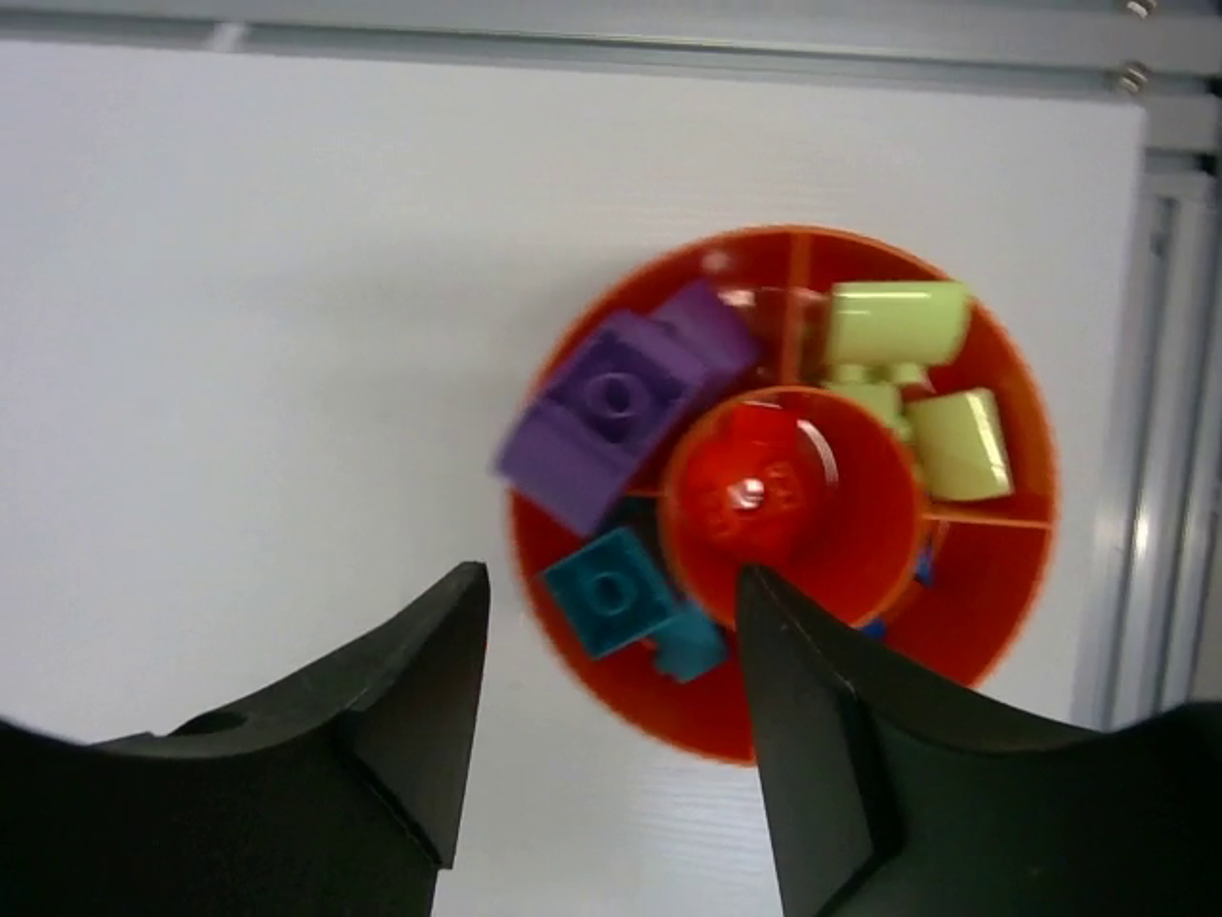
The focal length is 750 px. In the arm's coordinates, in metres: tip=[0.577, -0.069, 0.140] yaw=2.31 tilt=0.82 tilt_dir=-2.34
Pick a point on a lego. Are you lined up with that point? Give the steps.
Lego: at (608, 587)
Where the gripper would land if it went straight down: (629, 533)
Gap right in the picture ≈ -0.006 m
Gap up in the picture ≈ -0.017 m
Picture right, in the arm's axes = (cos(yaw), sin(yaw)) = (cos(2.31), sin(2.31)) = (-0.674, 0.739)
Picture up, in the arm's axes = (-sin(yaw), cos(yaw)) = (-0.739, -0.674)
Move = gap right × picture right + gap up × picture up = -0.006 × (-0.674, 0.739) + (-0.017) × (-0.739, -0.674) = (0.017, 0.007) m
New position = tip + move = (0.577, -0.069) + (0.017, 0.007) = (0.594, -0.062) m
Distance to move = √(0.017² + 0.007²) = 0.018 m
Lined up (within 0.02 m)? 0.018 < 0.02, so yes
